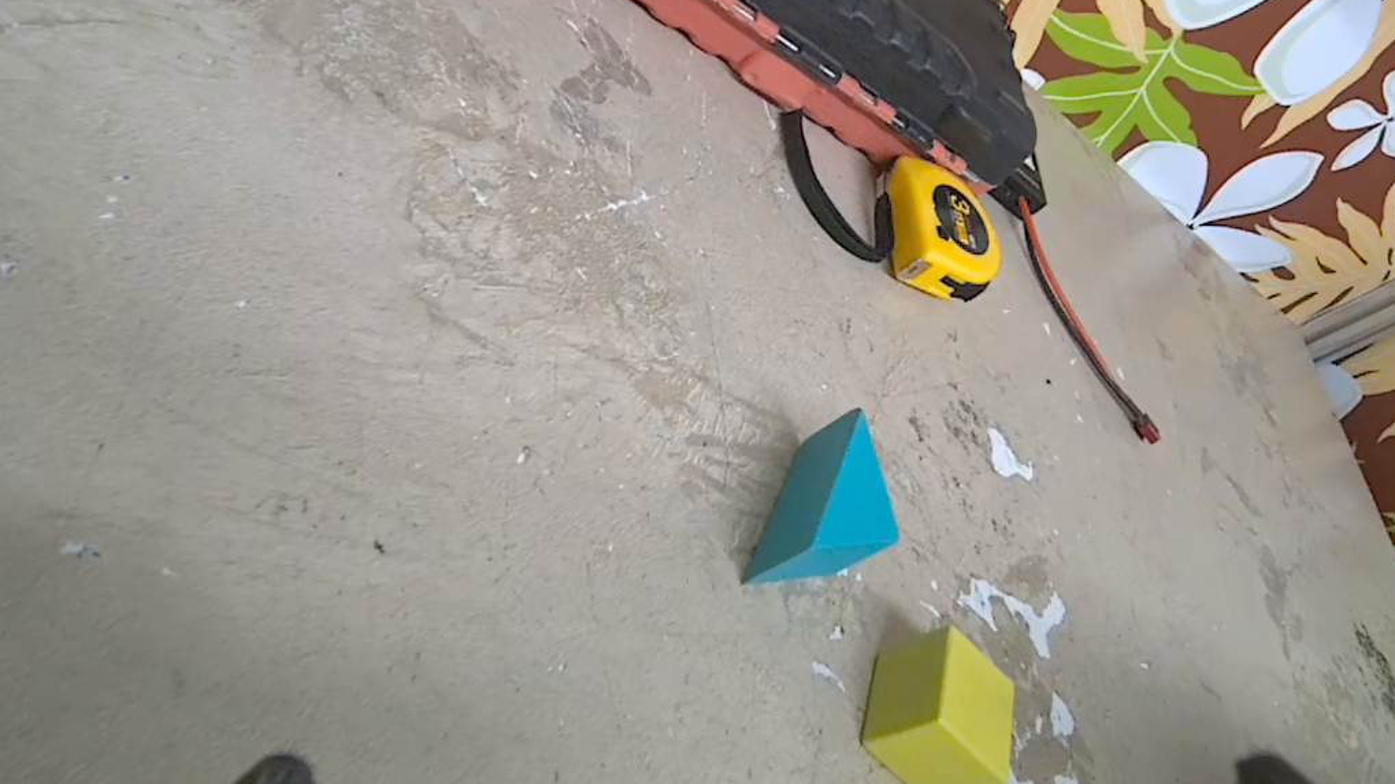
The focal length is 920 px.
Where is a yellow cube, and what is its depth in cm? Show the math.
Position in the image: (937, 727)
Opposite edges: (866, 712), (1012, 716)
Size in the image = √((1012 - 866)² + (716 - 712)²) = 146 px
Actual size ≈ 4.2 cm
Depth = focal length × actual size / size in the image = 920 × 4.2 / 146 = 26.5 cm
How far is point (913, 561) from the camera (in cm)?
32.1
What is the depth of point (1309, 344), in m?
0.916
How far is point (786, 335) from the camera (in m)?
0.329
